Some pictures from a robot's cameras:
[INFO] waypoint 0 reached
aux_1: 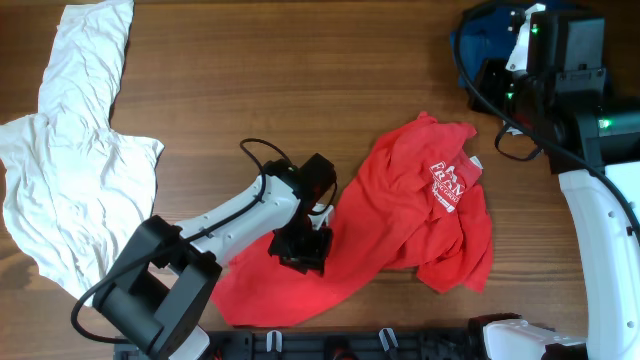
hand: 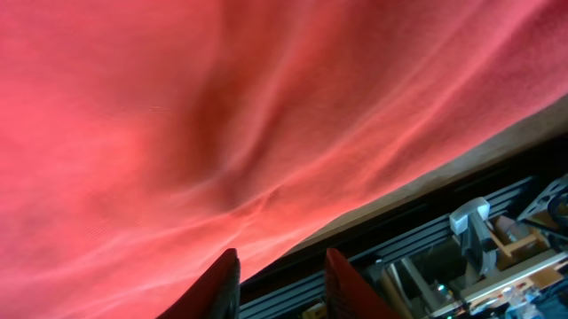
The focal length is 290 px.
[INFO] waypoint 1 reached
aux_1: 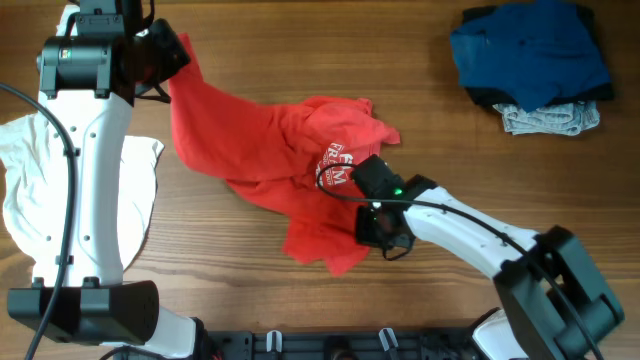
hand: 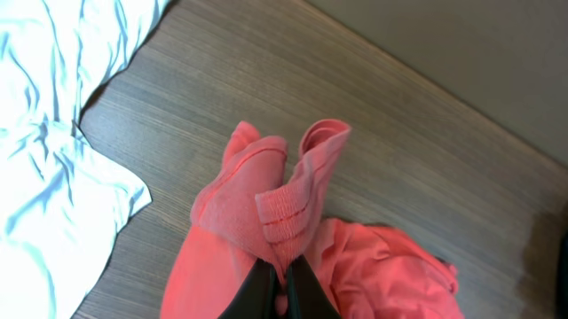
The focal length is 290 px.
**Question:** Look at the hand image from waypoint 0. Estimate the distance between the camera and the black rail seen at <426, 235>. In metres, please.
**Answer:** 0.212 m

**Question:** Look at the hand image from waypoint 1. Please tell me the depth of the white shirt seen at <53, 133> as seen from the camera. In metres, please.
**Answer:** 0.322 m

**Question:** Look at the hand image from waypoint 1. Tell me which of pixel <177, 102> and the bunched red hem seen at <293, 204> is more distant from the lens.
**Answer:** Pixel <177, 102>

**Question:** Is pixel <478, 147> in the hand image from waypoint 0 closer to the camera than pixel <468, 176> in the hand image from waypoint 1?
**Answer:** Yes

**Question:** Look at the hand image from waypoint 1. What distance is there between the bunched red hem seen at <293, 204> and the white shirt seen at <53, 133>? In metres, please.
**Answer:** 0.348 m

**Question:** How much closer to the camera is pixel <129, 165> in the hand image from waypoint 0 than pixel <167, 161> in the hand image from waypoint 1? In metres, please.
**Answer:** 0.267 m

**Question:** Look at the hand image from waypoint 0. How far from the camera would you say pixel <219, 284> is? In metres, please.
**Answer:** 0.069 m

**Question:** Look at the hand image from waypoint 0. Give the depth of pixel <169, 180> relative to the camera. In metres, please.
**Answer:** 0.107 m

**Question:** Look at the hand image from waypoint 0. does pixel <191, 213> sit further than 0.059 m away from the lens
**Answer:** Yes

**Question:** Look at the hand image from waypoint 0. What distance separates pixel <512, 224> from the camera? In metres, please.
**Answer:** 0.237 m

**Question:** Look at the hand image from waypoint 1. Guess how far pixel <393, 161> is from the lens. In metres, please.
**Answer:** 0.443 m

